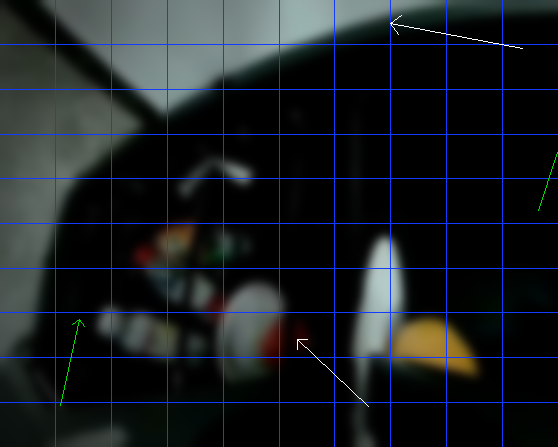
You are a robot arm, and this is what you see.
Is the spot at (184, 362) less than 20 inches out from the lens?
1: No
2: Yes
2
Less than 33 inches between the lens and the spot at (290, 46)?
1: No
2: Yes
2
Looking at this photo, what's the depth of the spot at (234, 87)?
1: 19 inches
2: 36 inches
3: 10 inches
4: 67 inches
3
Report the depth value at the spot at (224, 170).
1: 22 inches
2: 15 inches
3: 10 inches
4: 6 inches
2
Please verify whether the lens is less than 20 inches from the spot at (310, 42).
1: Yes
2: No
1
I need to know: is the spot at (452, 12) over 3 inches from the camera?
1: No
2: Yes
2
